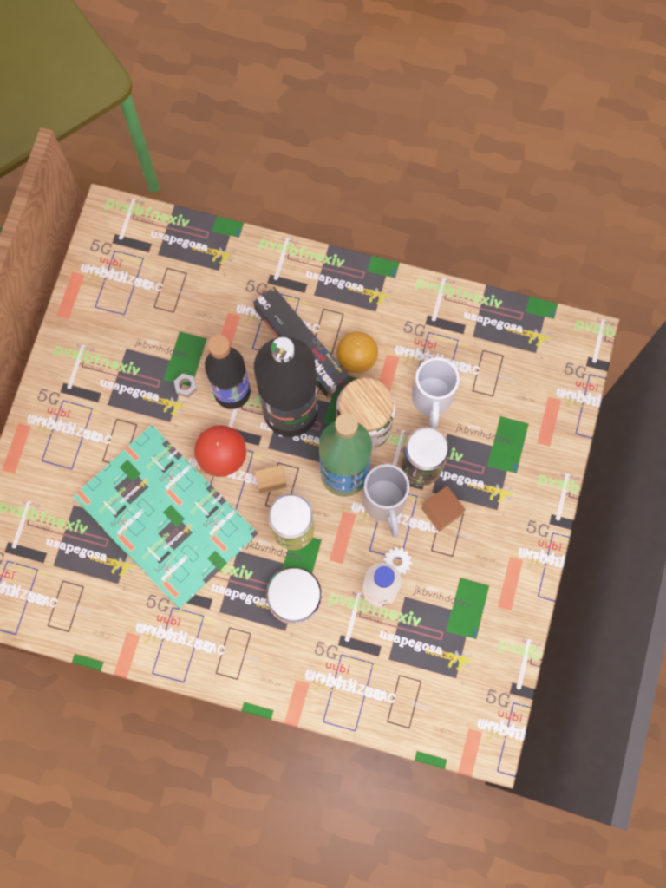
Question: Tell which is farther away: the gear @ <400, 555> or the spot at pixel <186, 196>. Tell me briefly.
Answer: The spot at pixel <186, 196>, it's more distant.

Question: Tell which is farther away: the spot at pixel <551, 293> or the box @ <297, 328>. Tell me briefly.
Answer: The spot at pixel <551, 293>, it's more distant.

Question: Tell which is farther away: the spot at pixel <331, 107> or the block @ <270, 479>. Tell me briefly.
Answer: The spot at pixel <331, 107>, it's more distant.

